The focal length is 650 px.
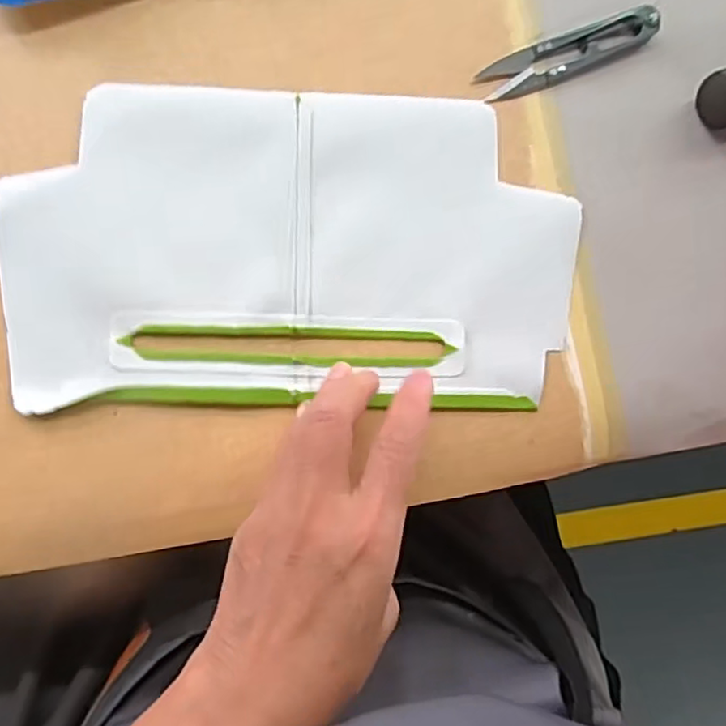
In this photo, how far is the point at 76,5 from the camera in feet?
1.086

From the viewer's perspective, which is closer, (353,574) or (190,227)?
(353,574)

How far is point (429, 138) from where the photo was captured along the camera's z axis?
0.354 metres

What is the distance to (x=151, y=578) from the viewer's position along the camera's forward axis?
41.3cm

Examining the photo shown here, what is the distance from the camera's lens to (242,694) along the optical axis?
235 millimetres

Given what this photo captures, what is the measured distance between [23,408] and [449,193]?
0.793 feet

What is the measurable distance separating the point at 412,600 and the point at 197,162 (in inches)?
10.61

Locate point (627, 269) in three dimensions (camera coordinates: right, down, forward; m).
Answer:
(0.137, -0.048, 0.364)

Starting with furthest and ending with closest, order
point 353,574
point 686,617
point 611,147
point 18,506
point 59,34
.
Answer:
1. point 686,617
2. point 611,147
3. point 59,34
4. point 18,506
5. point 353,574

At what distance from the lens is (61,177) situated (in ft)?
1.051

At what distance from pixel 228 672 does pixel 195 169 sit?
23.7cm

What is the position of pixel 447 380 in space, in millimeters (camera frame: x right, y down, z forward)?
(42, 9, 338)

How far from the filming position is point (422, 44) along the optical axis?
361 mm

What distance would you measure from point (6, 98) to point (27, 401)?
159 millimetres

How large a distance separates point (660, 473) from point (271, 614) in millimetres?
850

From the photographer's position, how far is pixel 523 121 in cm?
36.8

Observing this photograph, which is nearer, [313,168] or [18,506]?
[18,506]

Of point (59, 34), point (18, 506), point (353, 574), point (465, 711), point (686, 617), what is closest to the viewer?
point (465, 711)

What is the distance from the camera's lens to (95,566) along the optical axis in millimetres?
403

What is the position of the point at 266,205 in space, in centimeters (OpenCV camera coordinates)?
(-5.0, -8.1, 33.4)

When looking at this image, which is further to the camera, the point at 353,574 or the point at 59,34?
the point at 59,34

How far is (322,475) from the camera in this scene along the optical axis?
10.32 inches

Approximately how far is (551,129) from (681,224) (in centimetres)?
8.5
